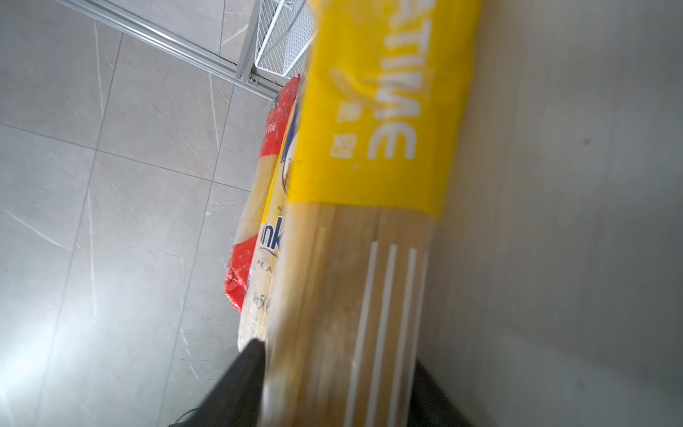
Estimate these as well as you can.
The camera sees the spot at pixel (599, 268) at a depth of 2.4 inches.
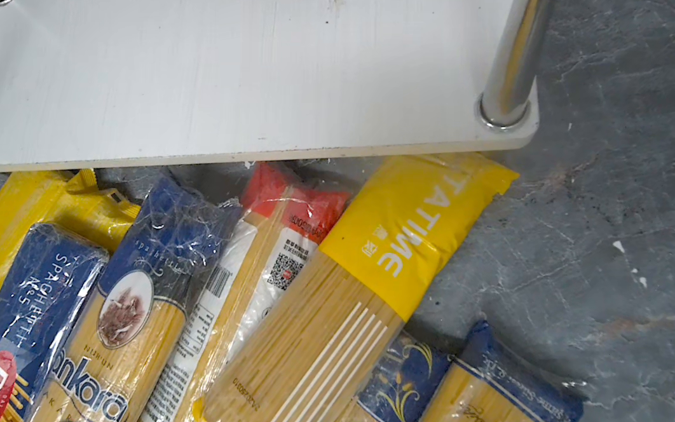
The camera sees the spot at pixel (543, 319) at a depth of 12.2 inches.
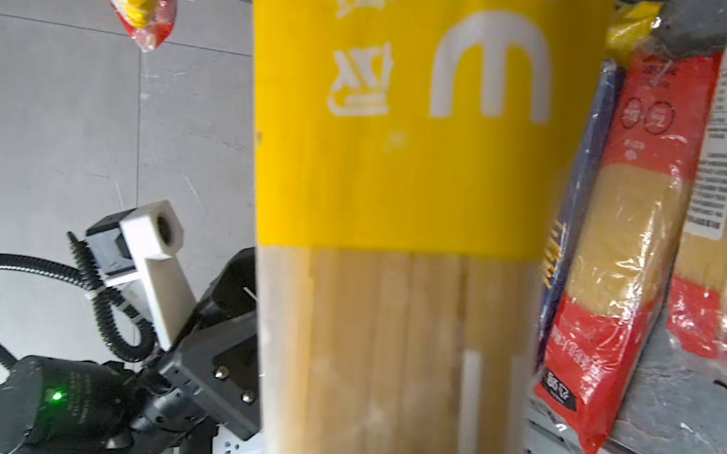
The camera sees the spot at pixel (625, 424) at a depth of 14.2 inches.
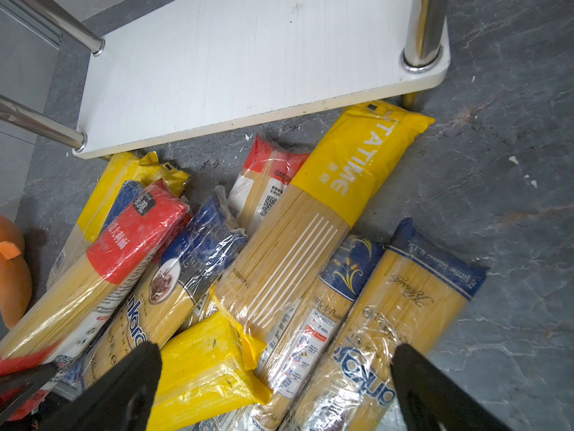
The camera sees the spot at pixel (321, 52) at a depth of 9.5 inches.
